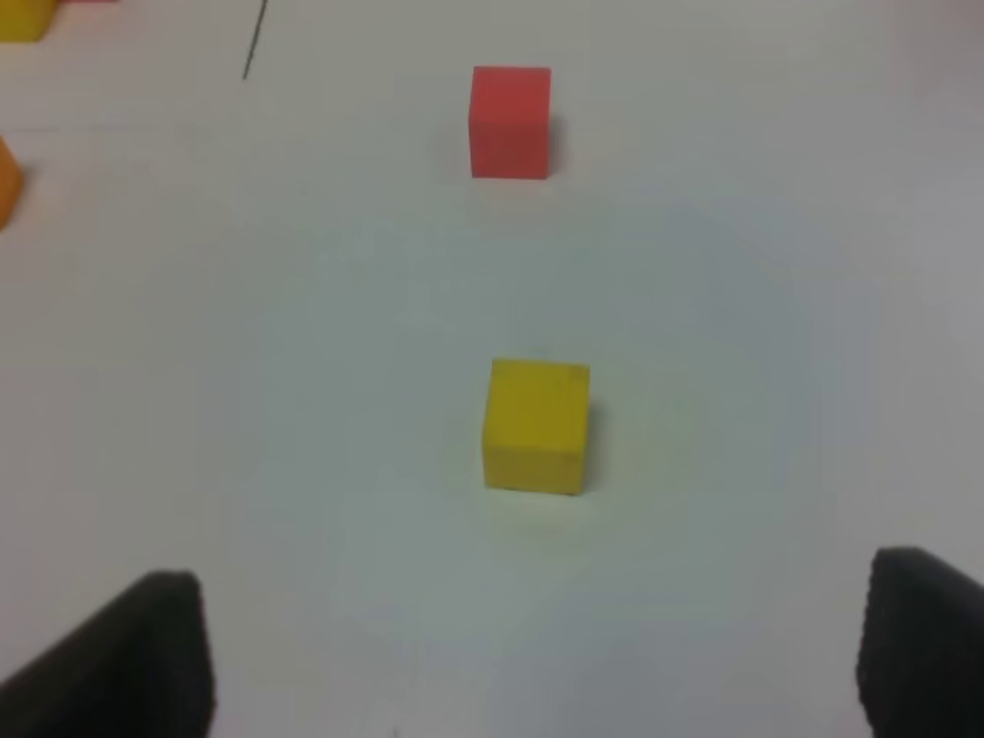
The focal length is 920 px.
Q: please estimate depth for the red cube at (508, 122)
[a] 9.7 inches
[b] 2.7 inches
[c] 5.1 inches
[d] 18.3 inches
A: [d]
Q: Tell me the width of the red cube at (508, 122) in the real world.
[a] 2.7 inches
[b] 1.6 inches
[c] 0.9 inches
[d] 0.5 inches
A: [b]
Q: Looking at this photo, what's the depth of the yellow cube at (537, 426)?
[a] 7.2 inches
[b] 14.2 inches
A: [b]
Q: What is the length of the red cube at (508, 122) at its widest or tallest, whichever is longer?
[a] 2.2 inches
[b] 4.2 inches
[c] 1.2 inches
A: [a]
